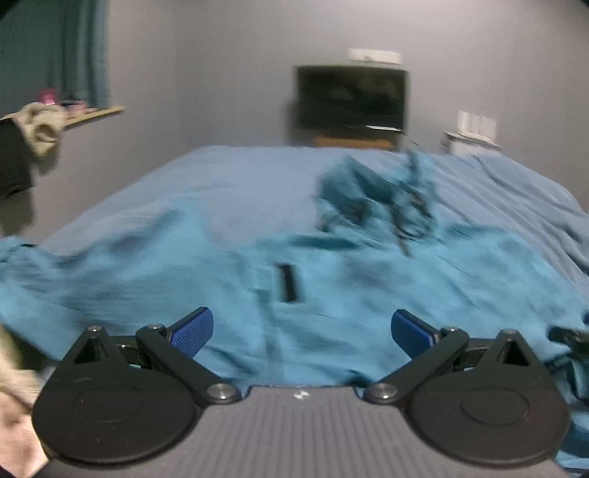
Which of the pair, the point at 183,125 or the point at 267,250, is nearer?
the point at 267,250

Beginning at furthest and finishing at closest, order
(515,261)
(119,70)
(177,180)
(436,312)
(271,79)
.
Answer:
(271,79), (119,70), (177,180), (515,261), (436,312)

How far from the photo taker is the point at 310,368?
31.5 cm

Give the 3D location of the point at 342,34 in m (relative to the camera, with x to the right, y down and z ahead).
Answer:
(0.377, -1.748, 1.748)

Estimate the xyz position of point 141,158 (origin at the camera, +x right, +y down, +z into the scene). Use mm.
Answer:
(-1285, -760, 1978)

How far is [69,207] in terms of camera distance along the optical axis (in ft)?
4.66

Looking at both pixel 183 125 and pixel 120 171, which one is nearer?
pixel 120 171

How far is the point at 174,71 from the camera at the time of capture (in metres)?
2.05

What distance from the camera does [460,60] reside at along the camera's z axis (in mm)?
1572

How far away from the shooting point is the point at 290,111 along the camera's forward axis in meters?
2.18

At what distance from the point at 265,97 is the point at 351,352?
235.2cm

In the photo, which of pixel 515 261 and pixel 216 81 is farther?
pixel 216 81

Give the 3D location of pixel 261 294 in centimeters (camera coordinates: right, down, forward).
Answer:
(-5.1, 6.6, 41.2)

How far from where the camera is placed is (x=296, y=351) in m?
0.34

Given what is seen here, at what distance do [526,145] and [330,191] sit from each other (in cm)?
231.9

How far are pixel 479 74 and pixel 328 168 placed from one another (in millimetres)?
1896

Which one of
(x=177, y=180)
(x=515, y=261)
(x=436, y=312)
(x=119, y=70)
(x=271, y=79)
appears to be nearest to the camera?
(x=436, y=312)

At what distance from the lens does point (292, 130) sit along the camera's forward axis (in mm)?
2256

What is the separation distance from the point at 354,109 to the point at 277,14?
111.5 cm

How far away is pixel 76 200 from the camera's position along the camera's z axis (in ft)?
4.84

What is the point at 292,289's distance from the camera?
427mm

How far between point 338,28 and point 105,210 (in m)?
2.17

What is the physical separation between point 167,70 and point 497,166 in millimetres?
2622
